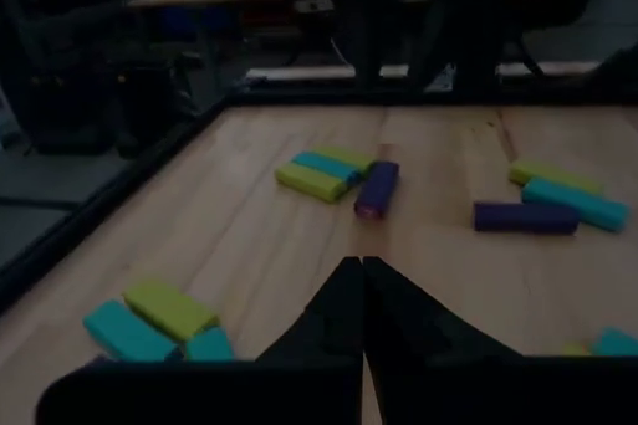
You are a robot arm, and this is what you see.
- A guess about which side of the green block located at x=169, y=311 the cyan block located at x=603, y=213 is on turned out incorrect. Which side was guessed, left or right?
- Left.
- Turn this picture upside down. Is the green block located at x=169, y=311 then on the left or right of the cyan block located at x=603, y=213?
- Right.
